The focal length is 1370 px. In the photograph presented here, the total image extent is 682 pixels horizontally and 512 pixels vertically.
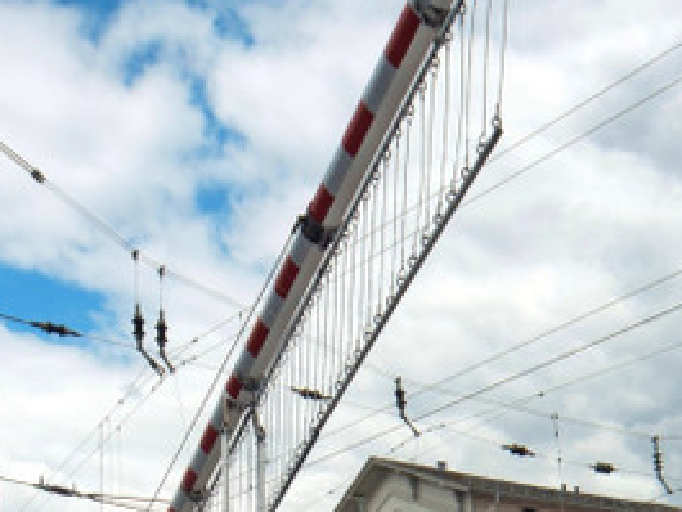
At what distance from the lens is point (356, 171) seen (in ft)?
64.4

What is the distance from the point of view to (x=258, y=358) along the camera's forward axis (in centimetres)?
2511

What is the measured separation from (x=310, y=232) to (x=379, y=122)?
10.5 feet

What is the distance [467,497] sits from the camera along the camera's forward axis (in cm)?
4021

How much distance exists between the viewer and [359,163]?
19.5m

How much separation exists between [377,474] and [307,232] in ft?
82.3

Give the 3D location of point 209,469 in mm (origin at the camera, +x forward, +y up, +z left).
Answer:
(31488, -4818, 2934)

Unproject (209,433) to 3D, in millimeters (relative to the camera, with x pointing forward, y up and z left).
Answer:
(29841, -3797, 2783)

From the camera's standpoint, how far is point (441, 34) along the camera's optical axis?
55.1 ft

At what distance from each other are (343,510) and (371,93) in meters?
31.1

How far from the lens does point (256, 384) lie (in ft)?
84.3

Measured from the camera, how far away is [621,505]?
4280 centimetres

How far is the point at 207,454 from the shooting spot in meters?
30.8

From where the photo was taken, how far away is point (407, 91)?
1795 cm

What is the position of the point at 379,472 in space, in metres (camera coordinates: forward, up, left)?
(45.01, -7.06, -1.28)
